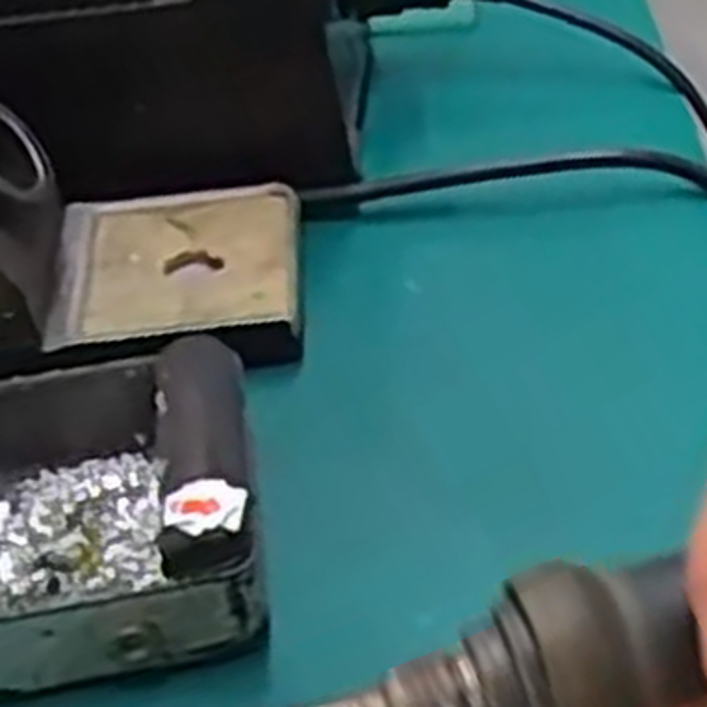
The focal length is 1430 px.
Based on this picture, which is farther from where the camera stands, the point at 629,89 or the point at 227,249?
the point at 629,89

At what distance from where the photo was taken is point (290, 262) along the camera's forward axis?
0.411 meters

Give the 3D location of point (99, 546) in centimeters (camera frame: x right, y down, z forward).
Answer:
(-5.8, 4.4, 33.2)

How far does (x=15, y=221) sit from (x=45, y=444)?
0.061 meters

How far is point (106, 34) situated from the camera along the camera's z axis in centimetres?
41.9

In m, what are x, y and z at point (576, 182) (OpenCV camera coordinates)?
(0.069, -0.053, 0.435)

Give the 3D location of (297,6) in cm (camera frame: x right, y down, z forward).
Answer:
(-1.6, -10.0, 41.0)

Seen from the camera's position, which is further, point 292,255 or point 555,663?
point 292,255

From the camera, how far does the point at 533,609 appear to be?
168mm

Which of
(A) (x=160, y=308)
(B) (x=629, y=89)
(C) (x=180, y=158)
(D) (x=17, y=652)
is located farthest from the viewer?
(B) (x=629, y=89)

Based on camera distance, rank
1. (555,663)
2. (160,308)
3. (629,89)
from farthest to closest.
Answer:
(629,89) → (160,308) → (555,663)

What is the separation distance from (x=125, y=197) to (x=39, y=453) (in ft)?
0.331

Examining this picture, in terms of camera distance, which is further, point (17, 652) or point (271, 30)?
point (271, 30)

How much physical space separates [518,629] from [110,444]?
22.1 centimetres

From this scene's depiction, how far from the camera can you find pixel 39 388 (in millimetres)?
361

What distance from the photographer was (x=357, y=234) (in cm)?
43.8

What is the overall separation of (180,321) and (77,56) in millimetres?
90

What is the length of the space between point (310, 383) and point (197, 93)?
0.095m

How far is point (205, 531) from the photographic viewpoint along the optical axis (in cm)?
30.0

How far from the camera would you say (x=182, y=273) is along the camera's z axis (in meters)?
0.419

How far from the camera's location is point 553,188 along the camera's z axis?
437 millimetres

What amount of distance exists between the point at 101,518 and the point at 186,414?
0.032 meters

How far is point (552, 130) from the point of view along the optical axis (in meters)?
0.488
